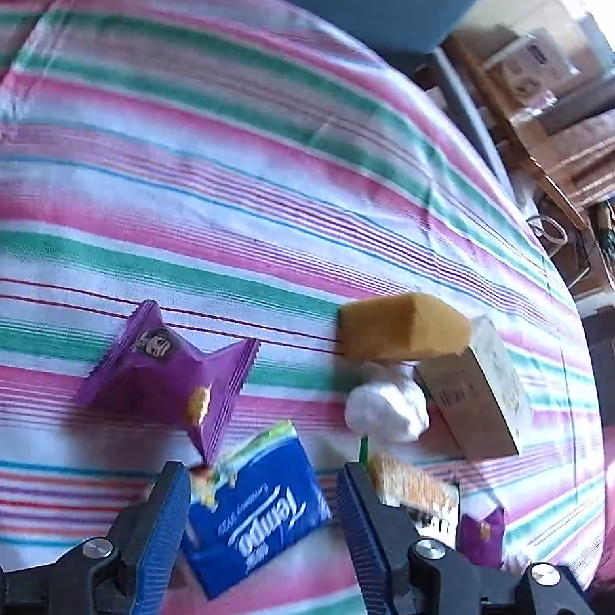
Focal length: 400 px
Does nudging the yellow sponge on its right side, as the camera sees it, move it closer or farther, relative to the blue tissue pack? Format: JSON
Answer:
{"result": "closer"}
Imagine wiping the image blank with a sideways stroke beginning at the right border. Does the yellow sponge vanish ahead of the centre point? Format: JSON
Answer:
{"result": "yes"}
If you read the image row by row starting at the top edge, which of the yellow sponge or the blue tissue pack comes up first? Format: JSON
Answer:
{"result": "the yellow sponge"}
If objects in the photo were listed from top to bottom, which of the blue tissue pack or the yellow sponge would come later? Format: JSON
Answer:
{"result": "the blue tissue pack"}
